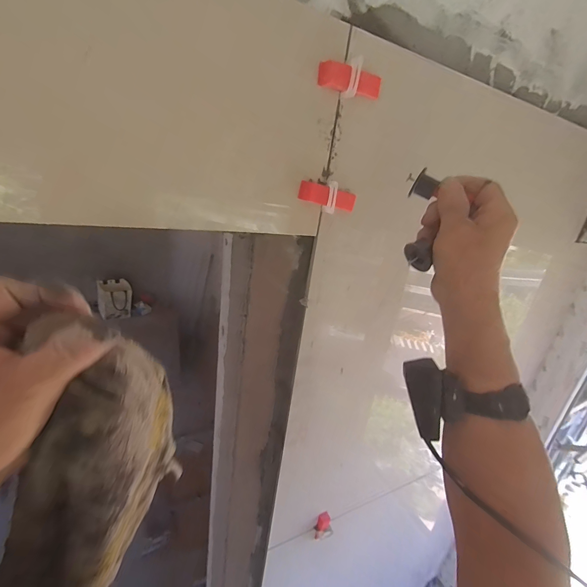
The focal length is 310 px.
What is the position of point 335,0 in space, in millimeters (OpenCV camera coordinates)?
(41, -290, 306)

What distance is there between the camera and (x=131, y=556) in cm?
173.5

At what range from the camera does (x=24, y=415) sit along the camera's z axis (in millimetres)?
174

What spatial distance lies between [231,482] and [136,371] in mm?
624

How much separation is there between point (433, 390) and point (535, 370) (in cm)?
80.3

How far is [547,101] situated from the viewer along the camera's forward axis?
1.614 ft

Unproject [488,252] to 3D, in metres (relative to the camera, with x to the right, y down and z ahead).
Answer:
(0.172, -0.036, 0.273)

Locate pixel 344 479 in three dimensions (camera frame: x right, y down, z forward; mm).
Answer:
(102, 372, 620)

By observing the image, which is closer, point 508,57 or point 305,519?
point 508,57

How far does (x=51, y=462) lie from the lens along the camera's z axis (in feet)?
0.662

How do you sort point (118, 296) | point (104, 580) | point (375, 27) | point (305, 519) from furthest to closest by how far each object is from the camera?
point (118, 296) → point (305, 519) → point (375, 27) → point (104, 580)

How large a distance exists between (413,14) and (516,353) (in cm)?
89.1

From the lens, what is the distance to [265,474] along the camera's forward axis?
53.7cm

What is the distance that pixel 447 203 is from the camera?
29.8cm

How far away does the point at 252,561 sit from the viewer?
2.041 feet

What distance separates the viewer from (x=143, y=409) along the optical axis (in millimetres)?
232

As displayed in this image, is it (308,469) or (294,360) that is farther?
(308,469)

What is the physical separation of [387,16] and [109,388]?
44.4 centimetres

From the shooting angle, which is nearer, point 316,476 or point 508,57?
point 508,57

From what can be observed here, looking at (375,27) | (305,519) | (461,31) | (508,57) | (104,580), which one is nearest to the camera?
(104,580)

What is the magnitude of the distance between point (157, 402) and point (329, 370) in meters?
0.301

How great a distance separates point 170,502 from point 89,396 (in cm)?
220.8

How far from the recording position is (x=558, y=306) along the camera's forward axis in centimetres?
80.1
